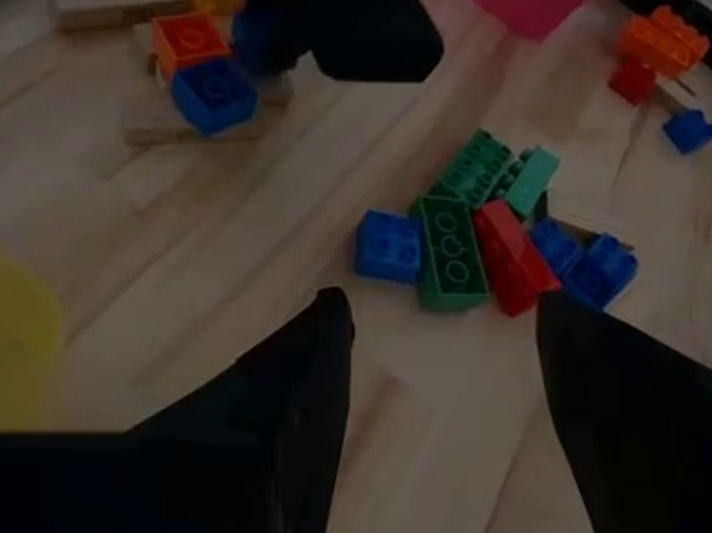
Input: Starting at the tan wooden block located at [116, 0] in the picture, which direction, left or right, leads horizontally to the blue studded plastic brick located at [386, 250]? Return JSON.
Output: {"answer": "right"}
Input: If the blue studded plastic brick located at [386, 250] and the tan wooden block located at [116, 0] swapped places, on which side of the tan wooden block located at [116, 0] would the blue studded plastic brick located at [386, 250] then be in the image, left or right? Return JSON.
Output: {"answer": "left"}
